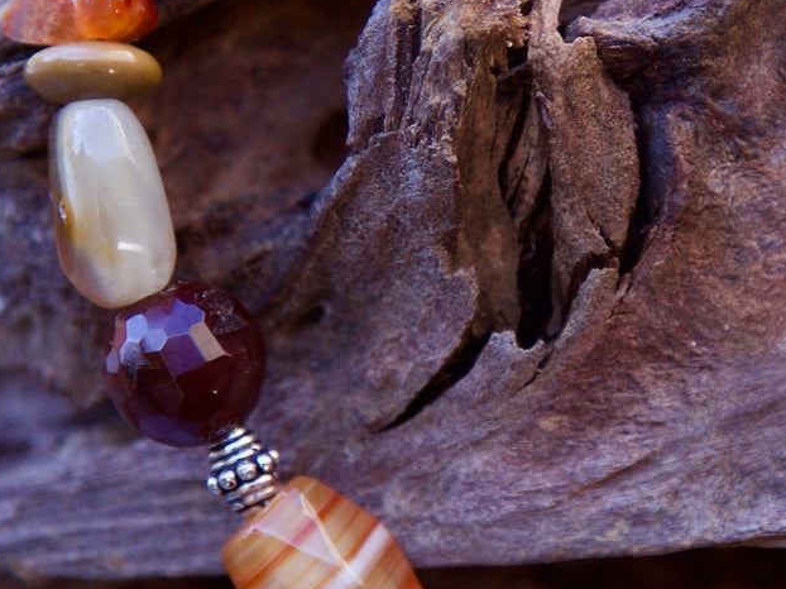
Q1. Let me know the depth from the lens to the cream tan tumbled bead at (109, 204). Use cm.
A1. 10.6 cm, roughly.

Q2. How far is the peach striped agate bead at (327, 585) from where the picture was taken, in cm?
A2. The camera is 10.7 cm from the peach striped agate bead at (327, 585).

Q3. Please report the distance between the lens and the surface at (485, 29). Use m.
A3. I'd estimate 0.099 m.

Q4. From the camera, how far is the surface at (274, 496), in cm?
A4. Its depth is about 10.8 cm.

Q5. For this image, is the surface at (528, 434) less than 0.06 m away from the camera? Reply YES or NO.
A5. NO.

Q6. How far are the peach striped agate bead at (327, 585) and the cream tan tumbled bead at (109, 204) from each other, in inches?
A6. 1.0 in

